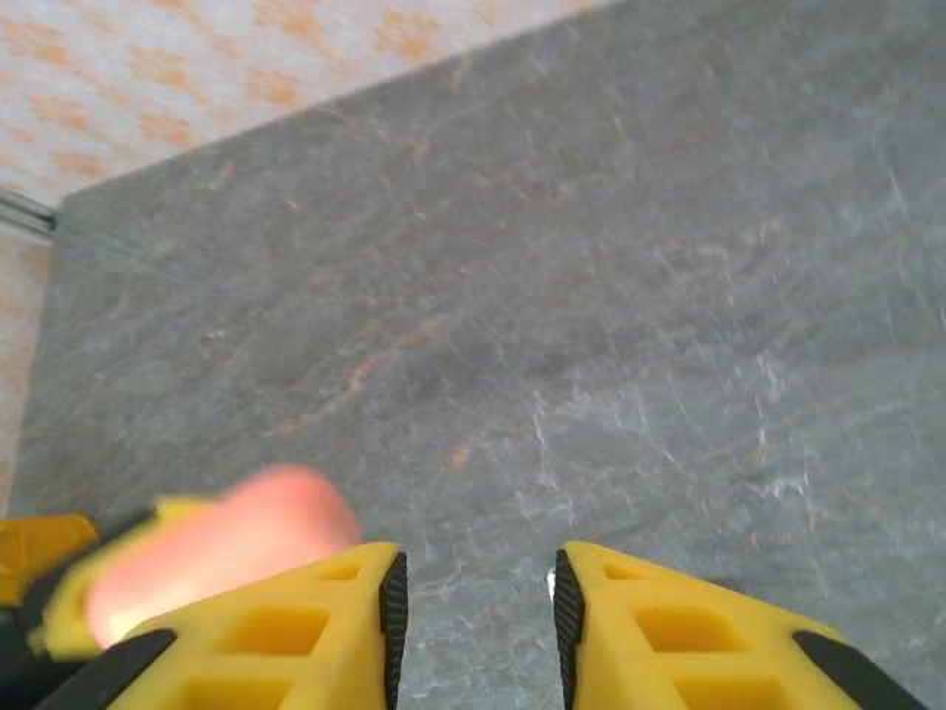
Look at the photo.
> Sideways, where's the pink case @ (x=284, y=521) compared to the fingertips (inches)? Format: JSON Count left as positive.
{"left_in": 1.8}
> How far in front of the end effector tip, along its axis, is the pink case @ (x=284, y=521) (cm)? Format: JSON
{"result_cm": 3.4}
